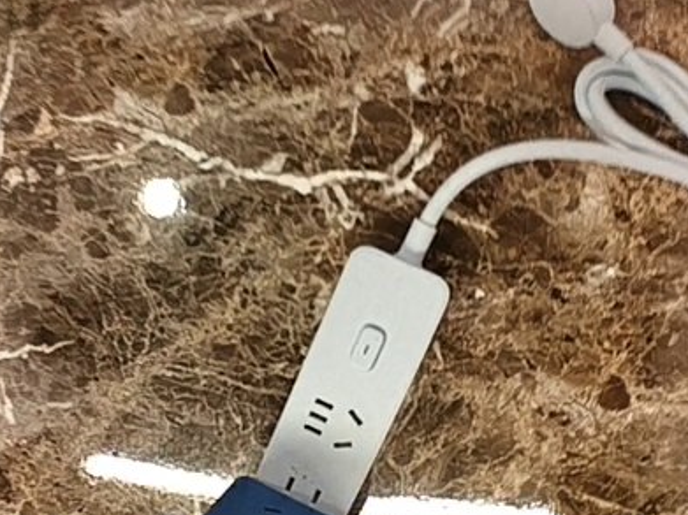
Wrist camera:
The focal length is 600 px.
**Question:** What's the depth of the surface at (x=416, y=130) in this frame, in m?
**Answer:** 0.264

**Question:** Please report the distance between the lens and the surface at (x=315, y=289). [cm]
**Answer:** 27.4

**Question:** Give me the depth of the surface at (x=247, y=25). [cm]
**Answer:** 27.6

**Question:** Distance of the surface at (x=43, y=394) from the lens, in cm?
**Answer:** 30.3

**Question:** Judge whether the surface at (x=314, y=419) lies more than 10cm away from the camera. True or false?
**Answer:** True.

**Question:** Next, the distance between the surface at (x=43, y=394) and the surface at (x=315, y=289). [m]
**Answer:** 0.170

